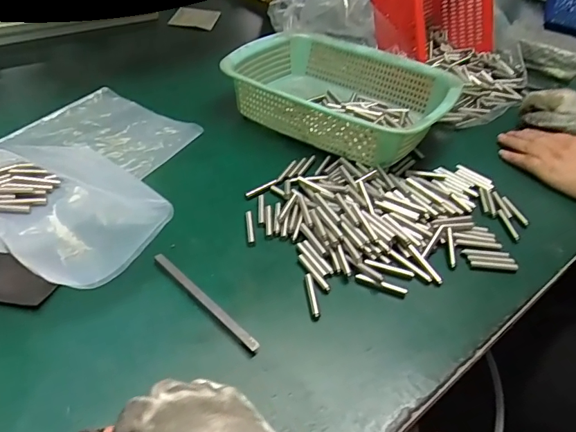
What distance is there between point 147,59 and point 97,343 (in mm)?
781

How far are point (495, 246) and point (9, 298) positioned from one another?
0.477 metres

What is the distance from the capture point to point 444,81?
2.229 feet

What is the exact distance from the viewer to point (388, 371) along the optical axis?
1.277 ft

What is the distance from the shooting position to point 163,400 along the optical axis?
0.238 metres

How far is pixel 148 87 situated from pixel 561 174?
802mm

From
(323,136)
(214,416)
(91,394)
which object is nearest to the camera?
(214,416)

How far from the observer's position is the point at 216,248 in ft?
1.549

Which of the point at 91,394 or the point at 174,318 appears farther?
the point at 174,318

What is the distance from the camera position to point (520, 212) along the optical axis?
0.571 metres

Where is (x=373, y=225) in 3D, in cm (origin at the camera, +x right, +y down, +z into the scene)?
(8.8, 1.0, 49.3)

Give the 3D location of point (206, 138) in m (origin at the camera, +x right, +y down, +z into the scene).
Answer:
(-0.112, -0.107, 0.636)

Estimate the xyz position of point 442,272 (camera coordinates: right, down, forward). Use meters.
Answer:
(0.154, 0.056, 0.478)

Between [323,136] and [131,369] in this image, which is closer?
[131,369]

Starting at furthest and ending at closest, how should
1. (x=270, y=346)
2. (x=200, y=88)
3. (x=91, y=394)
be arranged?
1. (x=200, y=88)
2. (x=270, y=346)
3. (x=91, y=394)

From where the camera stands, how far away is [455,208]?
0.552m

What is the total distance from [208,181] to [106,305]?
202 millimetres

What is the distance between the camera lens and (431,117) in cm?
57.0

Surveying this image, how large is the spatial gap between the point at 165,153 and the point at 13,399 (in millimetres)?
340

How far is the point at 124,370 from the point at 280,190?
0.265 m

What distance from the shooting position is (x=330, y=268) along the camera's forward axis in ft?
1.508

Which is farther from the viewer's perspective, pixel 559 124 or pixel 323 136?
pixel 559 124

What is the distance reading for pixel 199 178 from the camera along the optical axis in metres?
0.552
